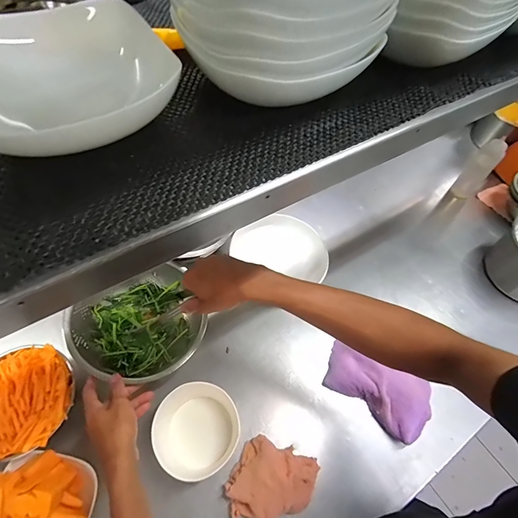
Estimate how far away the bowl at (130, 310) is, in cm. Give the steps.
Edge pixels: (85, 369), (206, 316)
Real span ~ 24.3 cm
Span in pixels = sqrt((206 - 85)**2 + (369 - 316)**2) = 132 px
Focal length ~ 320 px
Depth = focal length * real span / span in pixels = 320 * 24.3 / 132 = 58.9 cm
